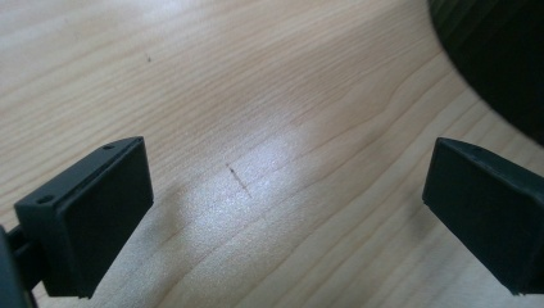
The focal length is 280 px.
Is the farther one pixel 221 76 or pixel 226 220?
pixel 221 76

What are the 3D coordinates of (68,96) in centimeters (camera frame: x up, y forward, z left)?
(2.6, 12.4, 9.1)

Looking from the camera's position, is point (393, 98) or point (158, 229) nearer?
point (158, 229)

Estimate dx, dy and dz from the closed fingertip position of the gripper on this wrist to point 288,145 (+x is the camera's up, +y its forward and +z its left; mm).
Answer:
(-1, 13, -2)

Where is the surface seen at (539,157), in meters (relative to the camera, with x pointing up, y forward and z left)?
(-0.001, 0.125, -0.121)

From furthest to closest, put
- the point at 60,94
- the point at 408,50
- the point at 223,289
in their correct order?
1. the point at 408,50
2. the point at 60,94
3. the point at 223,289

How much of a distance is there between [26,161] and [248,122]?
0.300 ft

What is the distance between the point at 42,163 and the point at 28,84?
0.042 m

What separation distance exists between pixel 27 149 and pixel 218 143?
7.8cm

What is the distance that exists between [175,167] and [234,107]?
0.037 m

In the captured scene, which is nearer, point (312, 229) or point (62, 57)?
point (312, 229)

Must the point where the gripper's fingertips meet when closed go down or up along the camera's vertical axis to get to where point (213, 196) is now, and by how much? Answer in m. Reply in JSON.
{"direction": "down", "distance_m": 0.022}

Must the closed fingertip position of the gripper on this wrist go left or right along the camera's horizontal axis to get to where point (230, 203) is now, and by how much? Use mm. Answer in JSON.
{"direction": "left", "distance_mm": 21}

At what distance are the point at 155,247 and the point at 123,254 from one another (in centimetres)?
1.2

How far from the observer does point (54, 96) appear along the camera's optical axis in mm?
124

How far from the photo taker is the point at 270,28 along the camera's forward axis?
14.6 cm

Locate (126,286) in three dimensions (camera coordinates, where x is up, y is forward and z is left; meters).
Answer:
(-0.047, 0.097, 0.051)

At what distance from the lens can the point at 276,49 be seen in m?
0.141

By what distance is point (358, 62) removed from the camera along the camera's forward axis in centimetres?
14.1

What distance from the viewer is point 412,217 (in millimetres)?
112

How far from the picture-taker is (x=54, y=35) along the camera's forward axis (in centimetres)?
13.7

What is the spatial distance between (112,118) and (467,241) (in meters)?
0.138

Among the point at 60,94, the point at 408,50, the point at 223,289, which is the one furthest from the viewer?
the point at 408,50

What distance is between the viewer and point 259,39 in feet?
0.470

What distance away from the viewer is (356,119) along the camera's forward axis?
12.8cm

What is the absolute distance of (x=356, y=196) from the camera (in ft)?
0.374

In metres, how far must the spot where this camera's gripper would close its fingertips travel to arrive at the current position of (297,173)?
0.017
